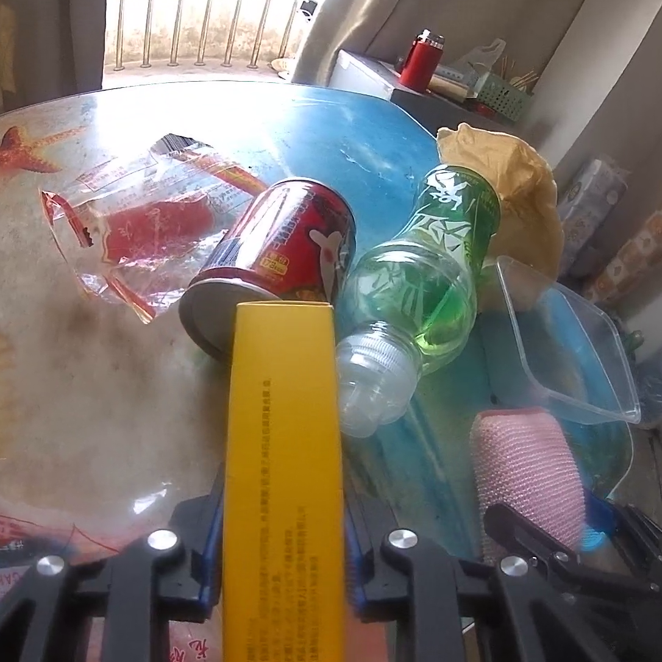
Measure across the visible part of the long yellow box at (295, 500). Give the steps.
Physical span ≈ 2.9 cm
Edge pixels: (225, 500), (342, 500)
Apparent span = 342 - 225 = 117 px
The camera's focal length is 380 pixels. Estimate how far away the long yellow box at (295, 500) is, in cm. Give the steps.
Depth = focal length · physical span / apparent span = 380 · 2.9 / 117 = 9.4 cm
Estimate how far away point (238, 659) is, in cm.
6.9
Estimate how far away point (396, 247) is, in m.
0.17
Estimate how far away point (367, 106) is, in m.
0.41
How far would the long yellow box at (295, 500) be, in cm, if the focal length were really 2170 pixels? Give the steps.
Depth = focal length · physical span / apparent span = 2170 · 2.9 / 117 = 53.8 cm
